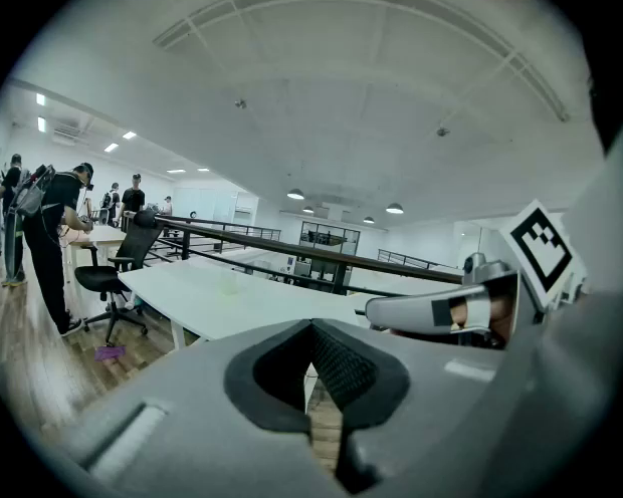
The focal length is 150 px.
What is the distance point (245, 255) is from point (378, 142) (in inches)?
199.46

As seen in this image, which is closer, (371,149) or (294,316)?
(294,316)

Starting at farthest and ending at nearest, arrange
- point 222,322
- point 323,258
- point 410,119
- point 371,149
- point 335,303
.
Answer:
point 371,149 > point 410,119 > point 323,258 > point 335,303 > point 222,322

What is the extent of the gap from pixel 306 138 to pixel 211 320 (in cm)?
422.0

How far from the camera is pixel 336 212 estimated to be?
21.889 feet

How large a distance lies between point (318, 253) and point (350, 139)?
140.72 inches

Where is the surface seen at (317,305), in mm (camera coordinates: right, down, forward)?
(28, 291, 749)

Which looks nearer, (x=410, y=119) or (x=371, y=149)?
(x=410, y=119)

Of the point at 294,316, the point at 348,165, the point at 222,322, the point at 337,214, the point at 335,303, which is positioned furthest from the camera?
the point at 337,214

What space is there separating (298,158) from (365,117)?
7.378 feet

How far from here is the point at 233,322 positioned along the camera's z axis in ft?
1.534

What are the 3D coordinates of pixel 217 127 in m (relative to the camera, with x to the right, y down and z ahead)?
(-1.817, -2.361, 2.170)

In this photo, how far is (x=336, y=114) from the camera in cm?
255.3

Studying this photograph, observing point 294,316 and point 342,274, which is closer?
point 294,316

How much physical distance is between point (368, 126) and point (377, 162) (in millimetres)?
1251

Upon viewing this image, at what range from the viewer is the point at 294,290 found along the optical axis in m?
0.896

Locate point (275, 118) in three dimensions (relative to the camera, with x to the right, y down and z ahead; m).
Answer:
(-0.813, -2.968, 2.774)

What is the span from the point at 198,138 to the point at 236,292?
3097mm

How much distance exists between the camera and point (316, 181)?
5.269m

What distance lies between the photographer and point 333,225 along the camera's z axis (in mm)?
6879

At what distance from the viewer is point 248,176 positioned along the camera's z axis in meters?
3.942

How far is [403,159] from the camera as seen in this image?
3310 mm

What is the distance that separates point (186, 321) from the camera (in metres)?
0.388
